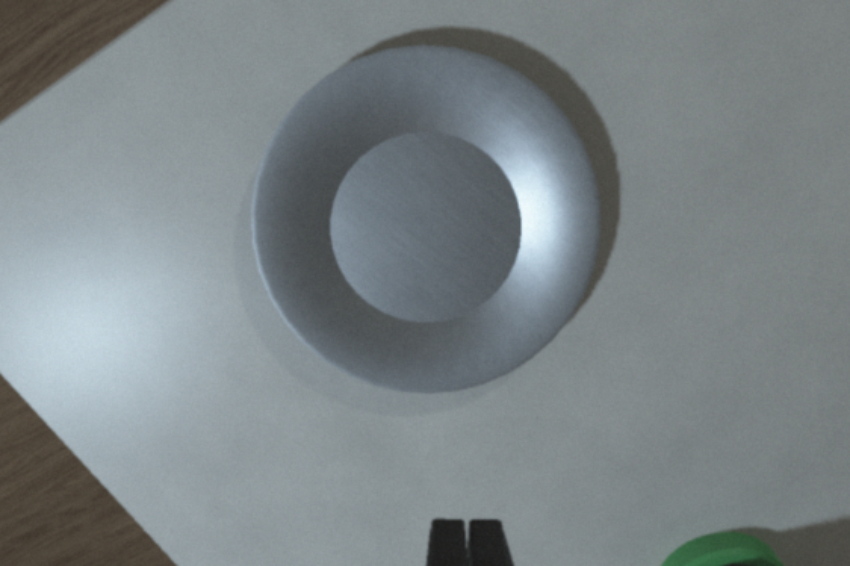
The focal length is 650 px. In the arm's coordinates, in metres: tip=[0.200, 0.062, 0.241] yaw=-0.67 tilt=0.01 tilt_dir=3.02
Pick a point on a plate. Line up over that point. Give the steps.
Plate: at (425, 218)
Where the gripper would land: (445, 244)
Gap right in the picture ~ -0.011 m
Gap up in the picture ~ 0.014 m
Picture right, in the arm's axes = (cos(yaw), sin(yaw)) = (cos(-0.67), sin(-0.67)) = (0.784, -0.621)
Picture up, in the arm's axes = (-sin(yaw), cos(yaw)) = (0.621, 0.784)
Move = gap right * picture right + gap up * picture up = -0.011 * (0.784, -0.621) + 0.014 * (0.621, 0.784) = (0.000, 0.018) m
Goal = tip + move = (0.200, 0.062) + (0.000, 0.018) = (0.200, 0.080) m
Distance to move = sqrt(0.000**2 + 0.018**2) = 0.018 m
Lined up before moving (within 0.02 m)? 0.018 < 0.02, so yes
